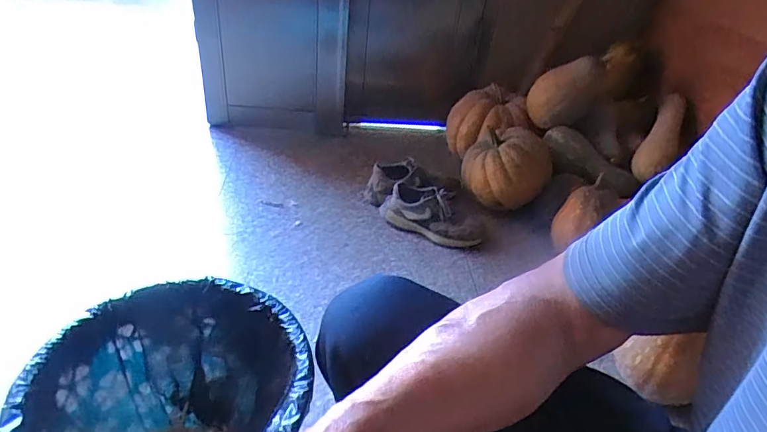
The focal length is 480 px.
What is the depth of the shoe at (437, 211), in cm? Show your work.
Edges: (385, 199), (482, 237)
Real span across the line of sight ≈ 25.5 cm
Apparent span = √((482 - 385)² + (237 - 199)²) = 104 px
Distance = focal length × real span / apparent span = 480 × 25.5 / 104 = 117.7 cm
